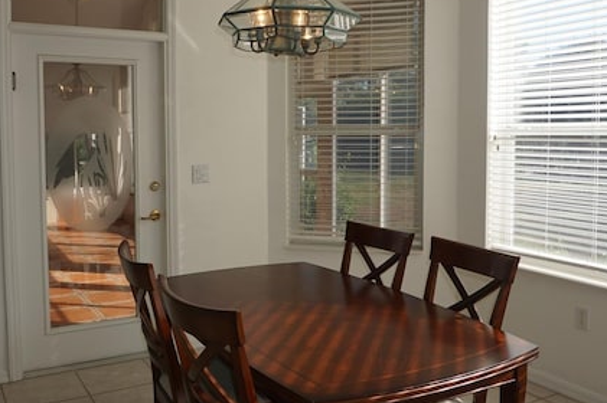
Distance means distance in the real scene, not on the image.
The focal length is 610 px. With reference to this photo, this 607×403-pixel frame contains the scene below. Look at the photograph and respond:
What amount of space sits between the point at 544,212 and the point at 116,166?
2.55 m

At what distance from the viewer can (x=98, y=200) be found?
147 inches

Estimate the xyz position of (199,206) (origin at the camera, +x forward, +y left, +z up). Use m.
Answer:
(3.98, 0.68, -0.03)

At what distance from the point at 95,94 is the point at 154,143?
0.47m

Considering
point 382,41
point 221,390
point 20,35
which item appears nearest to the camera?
point 221,390

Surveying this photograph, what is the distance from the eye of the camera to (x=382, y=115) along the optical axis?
4.04 metres

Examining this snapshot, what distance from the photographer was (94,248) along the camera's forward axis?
3.76 metres

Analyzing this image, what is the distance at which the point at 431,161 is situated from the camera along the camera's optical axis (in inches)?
156

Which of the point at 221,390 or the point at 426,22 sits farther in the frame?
the point at 426,22

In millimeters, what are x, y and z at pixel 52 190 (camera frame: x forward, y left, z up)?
(3591, 1501, 64)

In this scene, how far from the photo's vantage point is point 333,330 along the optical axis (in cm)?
209

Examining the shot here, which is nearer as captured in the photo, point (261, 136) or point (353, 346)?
point (353, 346)

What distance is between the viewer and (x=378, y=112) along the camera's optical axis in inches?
159

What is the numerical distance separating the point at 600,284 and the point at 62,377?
2985 millimetres

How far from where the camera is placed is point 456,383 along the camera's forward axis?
1.73 m

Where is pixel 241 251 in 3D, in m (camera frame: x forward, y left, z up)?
(4.17, 0.42, -0.34)

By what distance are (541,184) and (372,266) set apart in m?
1.24

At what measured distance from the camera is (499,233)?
382cm

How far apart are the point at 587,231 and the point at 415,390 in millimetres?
2076

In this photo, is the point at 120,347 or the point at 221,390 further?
the point at 120,347

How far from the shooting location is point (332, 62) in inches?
160

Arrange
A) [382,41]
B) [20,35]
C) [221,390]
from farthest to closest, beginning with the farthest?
[382,41], [20,35], [221,390]

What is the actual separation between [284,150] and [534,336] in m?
1.90
